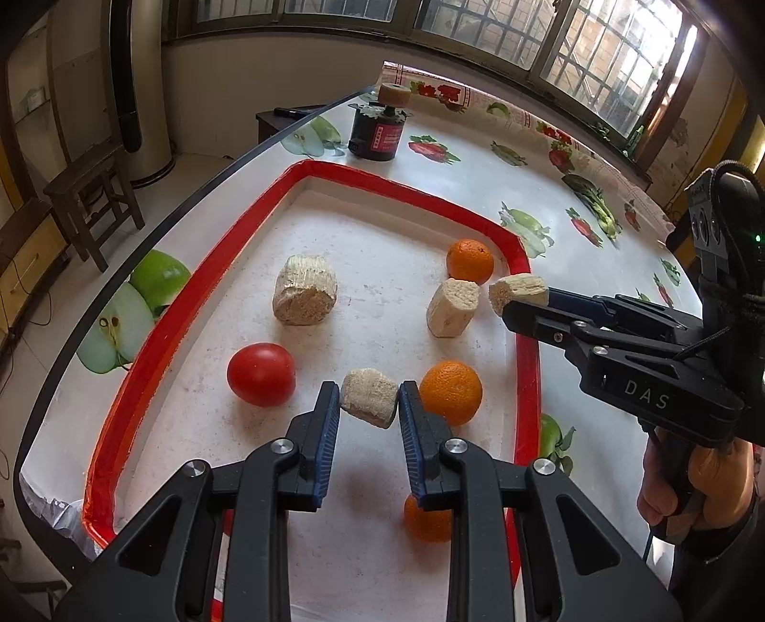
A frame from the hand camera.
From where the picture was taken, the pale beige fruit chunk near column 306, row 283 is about 15.1 centimetres away.
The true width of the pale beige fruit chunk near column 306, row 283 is 3.3 centimetres.
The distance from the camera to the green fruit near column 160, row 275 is 15.4 centimetres.
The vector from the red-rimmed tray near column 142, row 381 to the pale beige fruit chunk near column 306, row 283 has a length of 10.1 centimetres.
